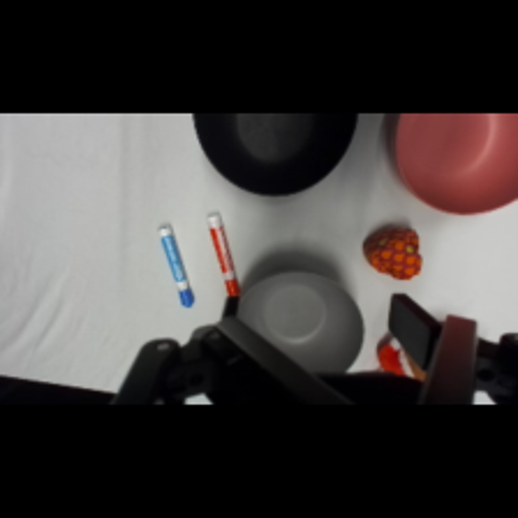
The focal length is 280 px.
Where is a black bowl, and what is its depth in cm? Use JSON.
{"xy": [262, 153], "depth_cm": 36.3}
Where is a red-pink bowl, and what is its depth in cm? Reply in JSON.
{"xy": [452, 163], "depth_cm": 35.2}
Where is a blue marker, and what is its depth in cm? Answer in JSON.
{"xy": [165, 230], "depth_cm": 38.6}
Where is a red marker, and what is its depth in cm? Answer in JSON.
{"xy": [218, 234], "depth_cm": 38.3}
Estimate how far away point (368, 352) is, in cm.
43.6
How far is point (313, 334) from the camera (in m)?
0.426
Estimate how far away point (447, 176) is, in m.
0.356
